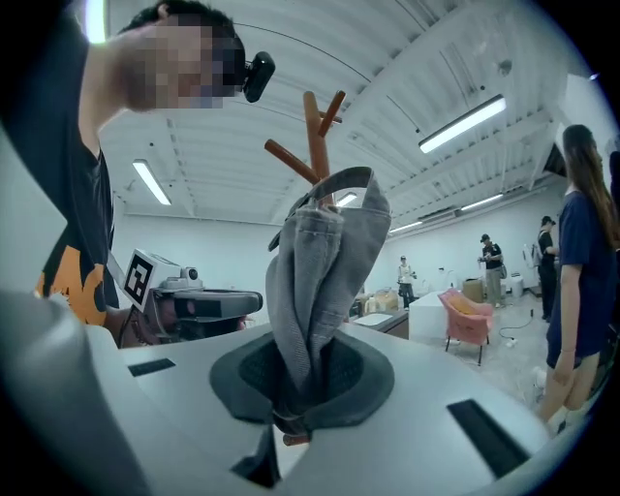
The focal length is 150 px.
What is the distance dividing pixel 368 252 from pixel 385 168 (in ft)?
9.840

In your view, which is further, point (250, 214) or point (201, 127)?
point (250, 214)

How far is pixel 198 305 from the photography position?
13.3 centimetres

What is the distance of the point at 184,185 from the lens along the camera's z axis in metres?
2.230

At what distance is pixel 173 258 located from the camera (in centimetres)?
281.9

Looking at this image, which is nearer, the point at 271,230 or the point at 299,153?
the point at 299,153

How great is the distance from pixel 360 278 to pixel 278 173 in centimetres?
280.0

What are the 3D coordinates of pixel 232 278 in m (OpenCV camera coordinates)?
(-1.912, 0.856, 3.430)

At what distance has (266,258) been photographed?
4013 mm

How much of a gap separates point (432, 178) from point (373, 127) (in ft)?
5.539

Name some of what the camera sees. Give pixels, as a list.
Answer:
- cap (316, 262)
- pink chair (463, 315)

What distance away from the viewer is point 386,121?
4.628ft

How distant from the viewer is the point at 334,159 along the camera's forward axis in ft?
7.121

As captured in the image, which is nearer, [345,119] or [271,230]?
[345,119]

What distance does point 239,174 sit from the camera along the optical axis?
93.30 inches

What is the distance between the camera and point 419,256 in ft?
13.218

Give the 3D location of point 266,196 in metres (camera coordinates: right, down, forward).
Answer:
(-0.915, -1.107, 3.160)

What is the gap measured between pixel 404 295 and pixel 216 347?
480.4 cm
